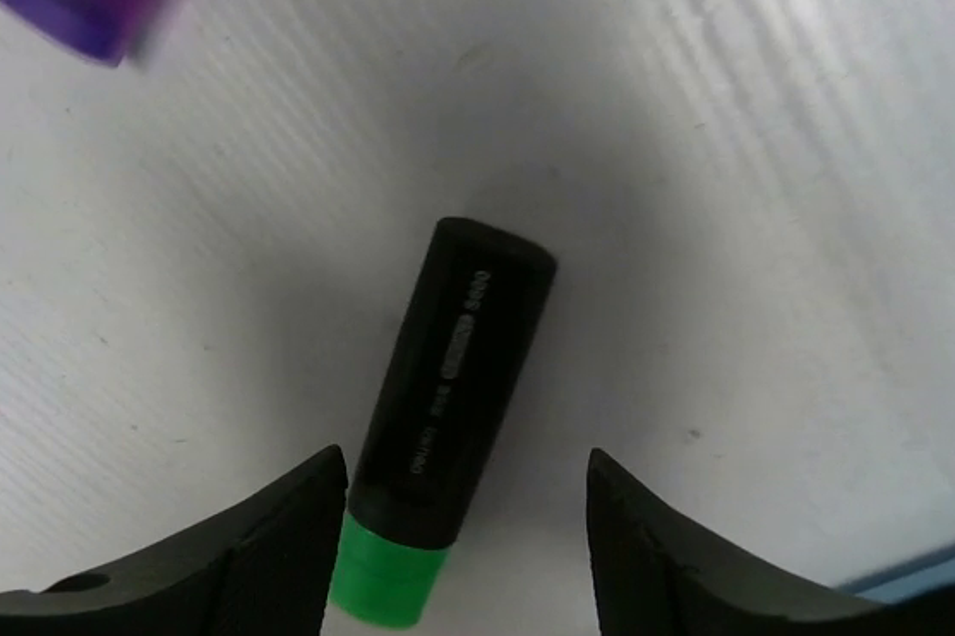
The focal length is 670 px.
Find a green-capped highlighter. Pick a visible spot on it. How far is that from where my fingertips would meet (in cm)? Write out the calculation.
Where the fingertips would meet: at (464, 462), depth ≈ 14.9 cm
Green-capped highlighter: at (486, 278), depth ≈ 12.3 cm
Forward = object depth - fingertip depth = 12.3 - 14.9 = -2.6 cm
Right of the fingertips ≈ 0.5 cm
Down from the fingertips ≈ -3.6 cm
Total distance = sqrt(forward^2 + right^2 + down^2) = sqrt((-2.6)^2 + 0.5^2 + (-3.6)^2) = 4.5 cm
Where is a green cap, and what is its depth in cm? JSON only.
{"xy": [383, 578], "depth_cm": 16.0}
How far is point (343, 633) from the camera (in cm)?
20.1
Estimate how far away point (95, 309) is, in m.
0.148
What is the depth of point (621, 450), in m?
0.154
